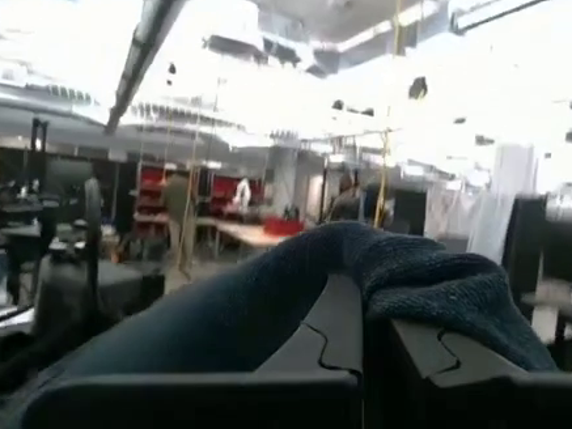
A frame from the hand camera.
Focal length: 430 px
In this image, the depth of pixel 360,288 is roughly 9.0 centimeters.
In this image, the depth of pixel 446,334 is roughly 6.8 centimeters.
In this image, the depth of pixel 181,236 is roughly 420.4 centimeters.
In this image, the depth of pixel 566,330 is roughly 194.9 centimeters.
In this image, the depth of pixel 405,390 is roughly 6.7 centimeters.
